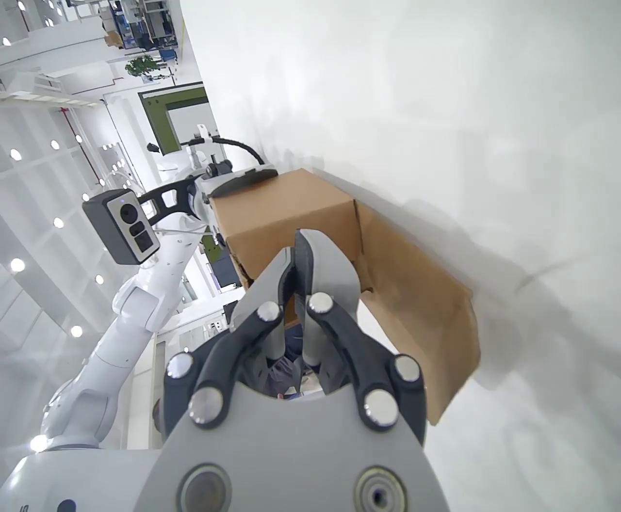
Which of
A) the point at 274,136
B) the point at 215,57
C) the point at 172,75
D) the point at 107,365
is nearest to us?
the point at 274,136

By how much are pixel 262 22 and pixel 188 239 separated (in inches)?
12.03

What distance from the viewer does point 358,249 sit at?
16.5cm

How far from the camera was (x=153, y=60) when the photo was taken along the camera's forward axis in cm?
439.9

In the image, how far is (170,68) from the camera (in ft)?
15.155

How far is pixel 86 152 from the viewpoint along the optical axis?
5.601 metres

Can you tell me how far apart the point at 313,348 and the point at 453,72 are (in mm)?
107

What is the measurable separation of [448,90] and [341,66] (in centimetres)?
6.7

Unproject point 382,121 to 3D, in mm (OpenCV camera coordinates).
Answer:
(37, -57, 109)

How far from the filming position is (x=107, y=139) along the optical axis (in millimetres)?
5614

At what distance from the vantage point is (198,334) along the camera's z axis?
5.678 meters

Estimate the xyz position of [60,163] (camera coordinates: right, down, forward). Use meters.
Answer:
(-5.554, -1.773, 4.888)

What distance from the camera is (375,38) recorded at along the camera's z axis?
93 mm

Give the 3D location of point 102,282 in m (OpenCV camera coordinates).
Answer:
(-4.650, 0.954, 5.091)

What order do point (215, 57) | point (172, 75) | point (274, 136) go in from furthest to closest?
point (172, 75) → point (215, 57) → point (274, 136)

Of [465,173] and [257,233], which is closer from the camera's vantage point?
[465,173]

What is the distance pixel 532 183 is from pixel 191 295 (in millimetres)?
7134

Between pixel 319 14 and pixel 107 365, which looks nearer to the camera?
pixel 319 14

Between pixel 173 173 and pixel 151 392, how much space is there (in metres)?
5.815

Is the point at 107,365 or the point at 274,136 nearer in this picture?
the point at 274,136

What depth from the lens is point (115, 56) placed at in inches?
159.19

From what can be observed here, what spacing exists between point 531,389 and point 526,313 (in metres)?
0.037

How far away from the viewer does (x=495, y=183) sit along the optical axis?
7.4 centimetres
